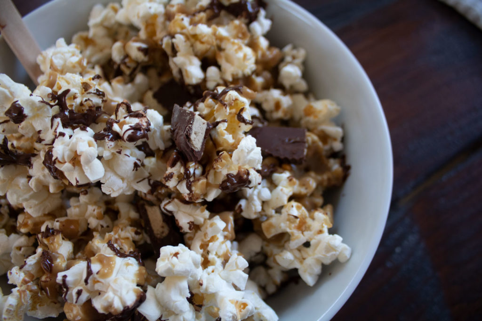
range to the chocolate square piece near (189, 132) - 8.1 in
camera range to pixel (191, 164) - 8.3 in
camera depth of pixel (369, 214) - 9.3 in
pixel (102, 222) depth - 8.8 in
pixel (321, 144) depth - 10.0 in
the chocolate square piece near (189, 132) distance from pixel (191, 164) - 0.5 in
